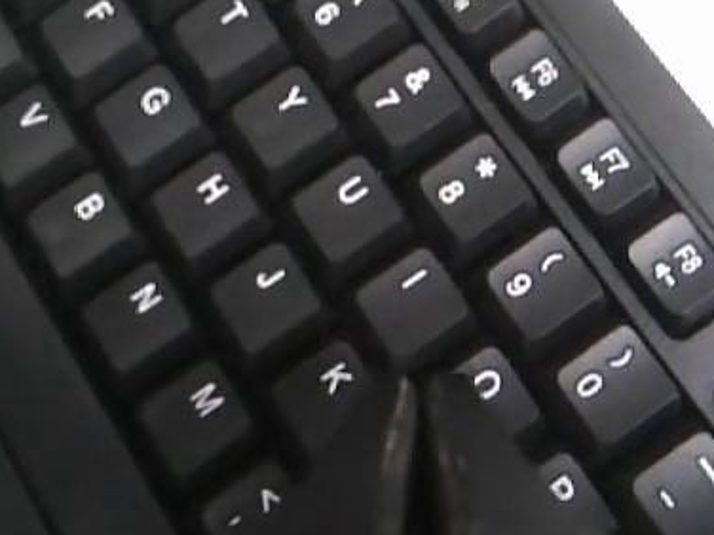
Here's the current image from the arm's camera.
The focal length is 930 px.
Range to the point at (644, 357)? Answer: Approx. 141 millimeters.
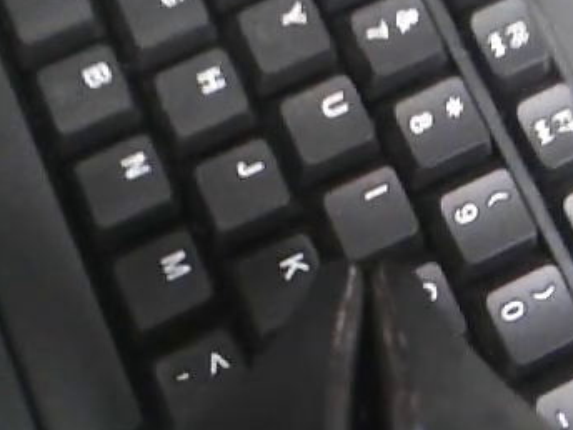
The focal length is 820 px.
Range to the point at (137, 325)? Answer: Approx. 148 millimeters.
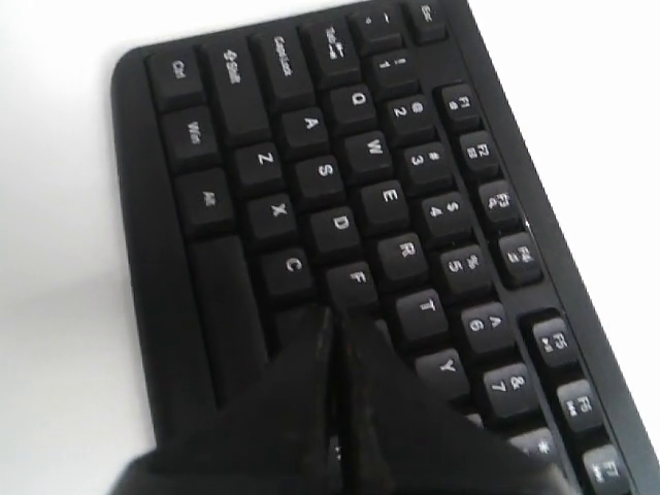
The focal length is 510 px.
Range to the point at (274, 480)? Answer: Approx. 50 millimeters.
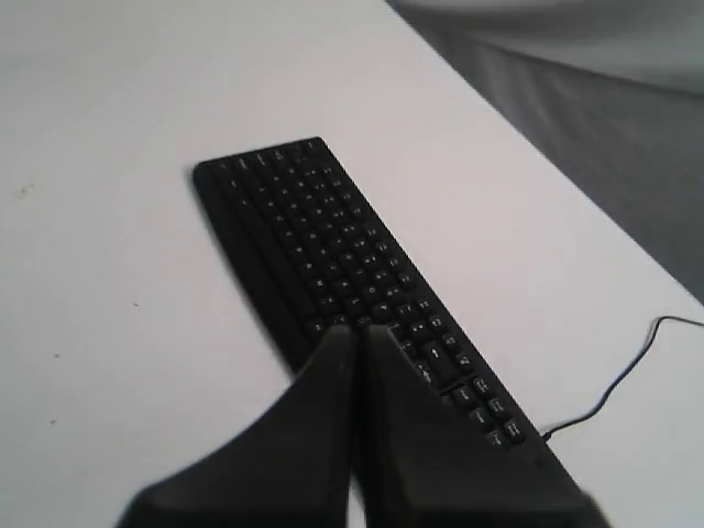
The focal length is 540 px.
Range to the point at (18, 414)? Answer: Approx. 356 millimeters.
